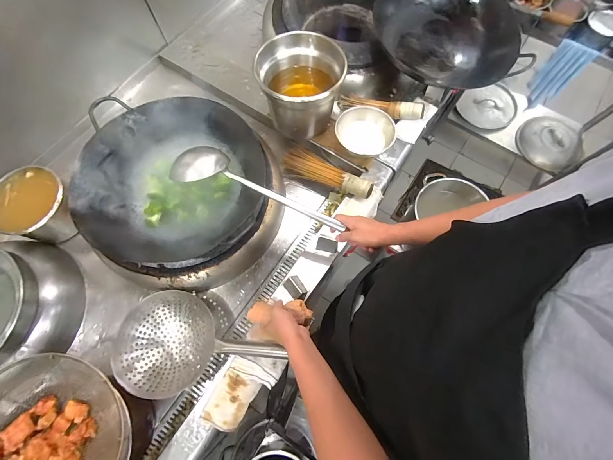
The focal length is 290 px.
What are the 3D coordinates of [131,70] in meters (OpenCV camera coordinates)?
(-0.611, -0.554, 1.000)

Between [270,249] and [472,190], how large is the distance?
753 millimetres

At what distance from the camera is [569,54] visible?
103.8cm

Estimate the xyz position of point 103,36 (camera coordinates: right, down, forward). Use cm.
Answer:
(-73.6, -69.9, 104.0)

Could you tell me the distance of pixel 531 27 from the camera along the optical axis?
1.083 m

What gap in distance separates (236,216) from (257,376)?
371mm

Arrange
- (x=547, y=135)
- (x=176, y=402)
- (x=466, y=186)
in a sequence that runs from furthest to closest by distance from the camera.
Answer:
(x=547, y=135)
(x=466, y=186)
(x=176, y=402)

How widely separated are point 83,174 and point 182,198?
8.42 inches

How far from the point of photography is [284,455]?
549 mm

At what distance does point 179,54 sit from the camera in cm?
102.1

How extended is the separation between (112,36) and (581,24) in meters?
1.642

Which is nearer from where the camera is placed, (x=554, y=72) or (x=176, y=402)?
(x=176, y=402)

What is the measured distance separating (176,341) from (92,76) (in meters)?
0.882

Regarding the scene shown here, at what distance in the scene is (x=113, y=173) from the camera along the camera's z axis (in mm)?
712

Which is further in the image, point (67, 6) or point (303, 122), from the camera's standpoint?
point (67, 6)

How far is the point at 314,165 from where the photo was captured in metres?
0.841

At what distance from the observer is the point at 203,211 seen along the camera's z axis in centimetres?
71.9

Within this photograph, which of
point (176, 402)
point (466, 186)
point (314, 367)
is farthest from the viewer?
point (466, 186)

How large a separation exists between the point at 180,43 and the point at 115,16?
0.232 meters

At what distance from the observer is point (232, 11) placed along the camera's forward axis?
1.159 m

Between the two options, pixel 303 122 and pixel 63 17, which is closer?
pixel 303 122

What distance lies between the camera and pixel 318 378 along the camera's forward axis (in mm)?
462

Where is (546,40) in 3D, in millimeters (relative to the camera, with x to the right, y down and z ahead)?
(880, -695, 1053)
